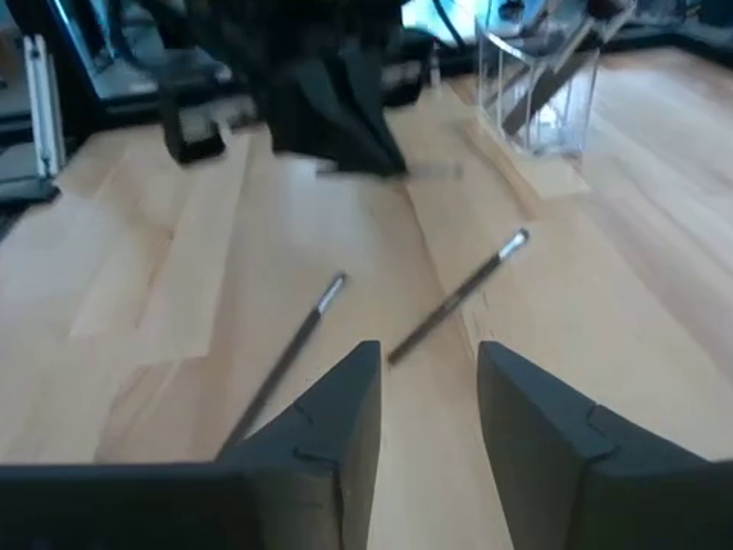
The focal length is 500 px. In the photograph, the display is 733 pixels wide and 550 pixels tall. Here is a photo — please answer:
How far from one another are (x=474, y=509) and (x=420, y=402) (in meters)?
0.056

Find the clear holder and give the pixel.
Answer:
[541,93]

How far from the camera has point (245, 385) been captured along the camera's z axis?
257 millimetres

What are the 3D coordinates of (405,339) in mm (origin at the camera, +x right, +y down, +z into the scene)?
(21, 35, 267)

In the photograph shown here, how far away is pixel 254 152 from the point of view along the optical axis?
49.3cm

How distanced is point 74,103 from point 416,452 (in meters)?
0.565

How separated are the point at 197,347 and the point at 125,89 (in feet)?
1.628

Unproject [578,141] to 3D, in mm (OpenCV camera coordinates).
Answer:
(180, -113, 415)

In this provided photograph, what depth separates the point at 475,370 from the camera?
0.805 ft

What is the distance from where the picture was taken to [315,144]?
0.298m

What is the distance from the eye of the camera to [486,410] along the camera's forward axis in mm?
98

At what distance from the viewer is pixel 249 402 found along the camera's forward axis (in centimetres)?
24.8

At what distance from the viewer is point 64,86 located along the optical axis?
1.827 feet

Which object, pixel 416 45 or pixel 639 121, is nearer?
pixel 416 45

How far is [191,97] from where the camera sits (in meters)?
0.276

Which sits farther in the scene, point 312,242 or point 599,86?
point 599,86

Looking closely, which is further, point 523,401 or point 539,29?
point 539,29

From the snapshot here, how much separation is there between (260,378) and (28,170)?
1.423 feet
